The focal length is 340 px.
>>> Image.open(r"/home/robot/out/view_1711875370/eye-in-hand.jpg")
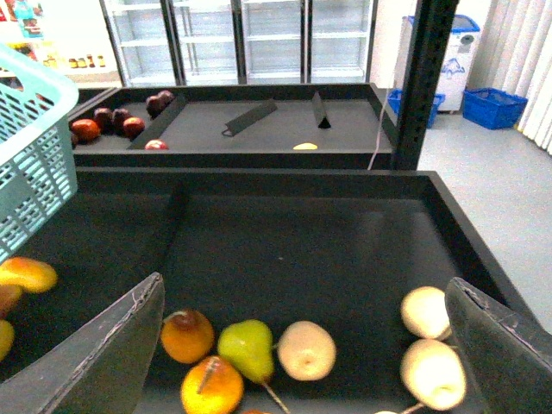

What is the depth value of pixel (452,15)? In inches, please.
roughly 26 inches
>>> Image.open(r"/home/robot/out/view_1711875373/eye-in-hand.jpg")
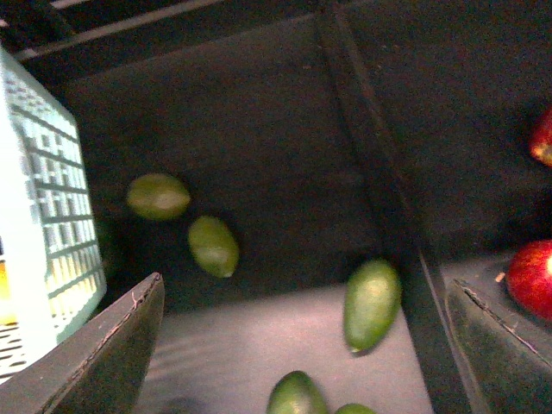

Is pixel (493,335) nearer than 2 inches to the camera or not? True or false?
false
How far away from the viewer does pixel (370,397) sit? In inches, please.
roughly 15 inches
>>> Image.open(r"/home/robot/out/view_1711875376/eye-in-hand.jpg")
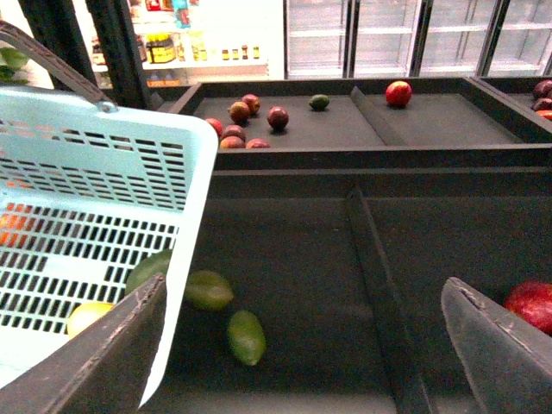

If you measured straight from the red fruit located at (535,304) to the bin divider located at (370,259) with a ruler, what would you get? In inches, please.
roughly 10 inches
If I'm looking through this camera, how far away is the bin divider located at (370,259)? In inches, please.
roughly 25 inches
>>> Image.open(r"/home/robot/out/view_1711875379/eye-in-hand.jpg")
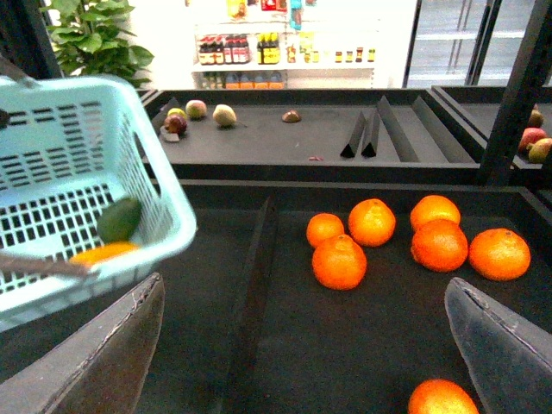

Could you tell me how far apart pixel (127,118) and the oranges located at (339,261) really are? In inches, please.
roughly 16 inches
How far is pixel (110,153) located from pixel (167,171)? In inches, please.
roughly 8 inches
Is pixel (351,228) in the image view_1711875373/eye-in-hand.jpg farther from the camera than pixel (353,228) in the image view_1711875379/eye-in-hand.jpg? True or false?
false
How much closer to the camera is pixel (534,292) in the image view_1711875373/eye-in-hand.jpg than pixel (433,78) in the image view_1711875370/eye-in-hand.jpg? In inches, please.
15 inches
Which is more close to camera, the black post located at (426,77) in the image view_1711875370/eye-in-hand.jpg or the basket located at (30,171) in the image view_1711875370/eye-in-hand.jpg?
the basket
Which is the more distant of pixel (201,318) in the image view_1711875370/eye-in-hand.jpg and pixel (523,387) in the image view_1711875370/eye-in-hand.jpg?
pixel (201,318) in the image view_1711875370/eye-in-hand.jpg
